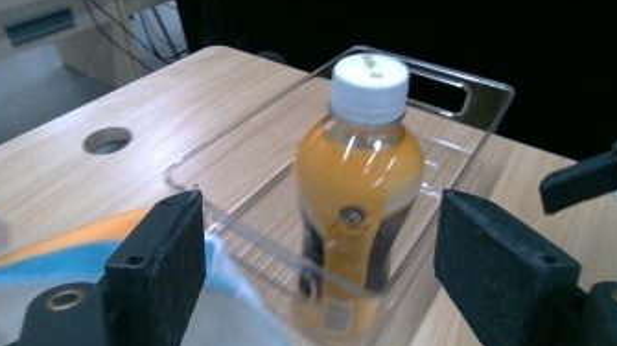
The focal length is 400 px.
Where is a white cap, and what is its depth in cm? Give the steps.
Pixel: (371, 80)
Opposite edges: (332, 89), (407, 89)
Apparent size = 407 - 332 = 75 px
True size ≈ 2.9 cm
Distance from the camera = focal length × true size / apparent size = 400 × 2.9 / 75 = 15.5 cm
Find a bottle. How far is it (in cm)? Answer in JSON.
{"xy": [360, 155], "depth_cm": 16.8}
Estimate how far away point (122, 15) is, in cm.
147.7
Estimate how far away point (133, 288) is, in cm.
6.9
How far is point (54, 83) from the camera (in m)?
1.773
